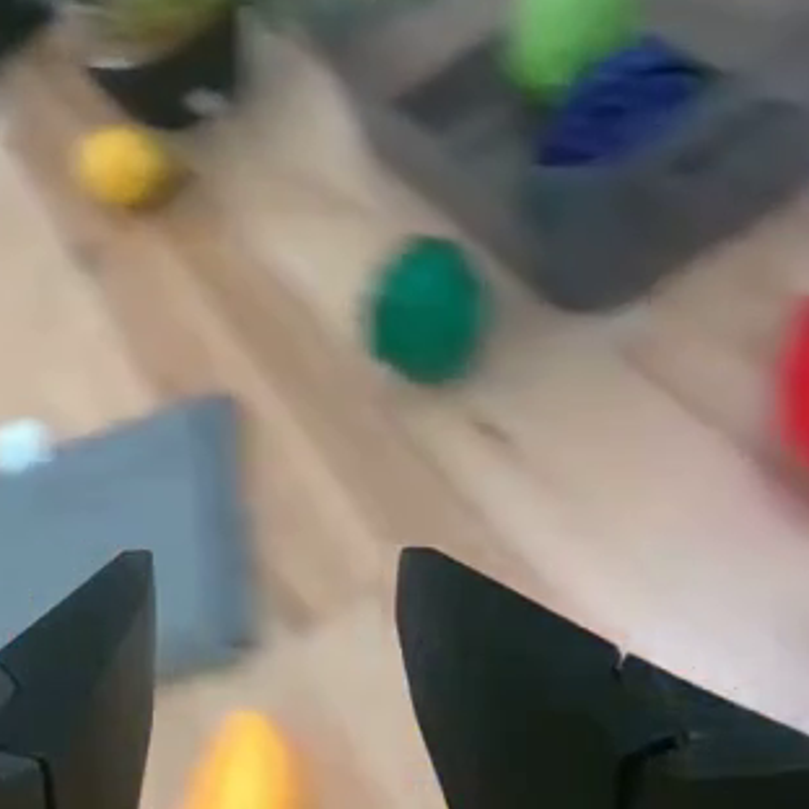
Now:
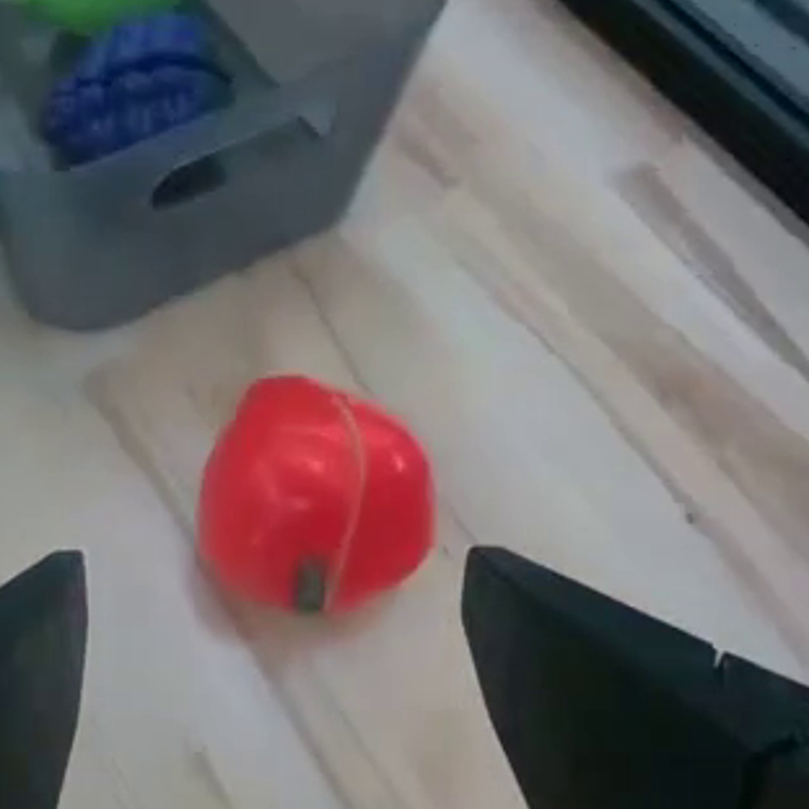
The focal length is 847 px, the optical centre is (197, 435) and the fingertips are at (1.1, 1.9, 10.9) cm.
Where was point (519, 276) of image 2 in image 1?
out of view
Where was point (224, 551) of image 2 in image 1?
out of view
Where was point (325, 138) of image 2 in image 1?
[799, 106]
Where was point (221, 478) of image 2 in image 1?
[796, 377]
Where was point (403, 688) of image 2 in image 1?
out of view
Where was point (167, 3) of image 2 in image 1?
[625, 42]
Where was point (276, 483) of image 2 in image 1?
out of view
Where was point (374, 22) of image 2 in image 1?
out of view
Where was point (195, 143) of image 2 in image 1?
[689, 128]
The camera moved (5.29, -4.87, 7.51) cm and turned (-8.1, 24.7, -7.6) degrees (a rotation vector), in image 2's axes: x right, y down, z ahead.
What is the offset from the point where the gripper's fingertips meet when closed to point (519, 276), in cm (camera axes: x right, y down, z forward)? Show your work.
Match in image 1: out of view, so can't triangulate
Depth ≈ 28.0 cm
Right of the camera = (x - centre x) · depth / focal length = (519 - 197) · 28.0 / 847 = 10.6 cm
Down from the camera = (y - centre y) · depth / focal length = (276 - 435) · 28.0 / 847 = -5.3 cm
From the fingertips = (right, down, depth) - fingertips = (10.6, -5.3, 28.0) - (1.1, 1.9, 10.9) = (9.5, -7.2, 17.1) cm
Is that point where the fingertips would close? no
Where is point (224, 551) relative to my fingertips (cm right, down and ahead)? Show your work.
Match in image 1: out of view, so can't triangulate
Depth ≈ 20.3 cm
Right of the camera = (x - centre x) · depth / focal length = (224 - 197) · 20.3 / 847 = 0.6 cm
Down from the camera = (y - centre y) · depth / focal length = (551 - 435) · 20.3 / 847 = 2.8 cm
From the fingertips = (right, down, depth) - fingertips = (0.6, 2.8, 20.3) - (1.1, 1.9, 10.9) = (-0.5, 0.9, 9.4) cm
Is that point where the fingertips would close? no
